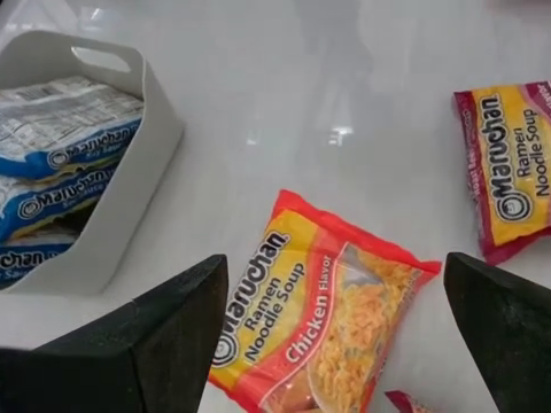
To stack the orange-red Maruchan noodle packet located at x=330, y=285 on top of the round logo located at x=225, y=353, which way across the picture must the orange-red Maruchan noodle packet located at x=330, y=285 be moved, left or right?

left

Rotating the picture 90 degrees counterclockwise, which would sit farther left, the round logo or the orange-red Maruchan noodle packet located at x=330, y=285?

the orange-red Maruchan noodle packet

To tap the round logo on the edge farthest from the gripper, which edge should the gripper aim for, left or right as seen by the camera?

left

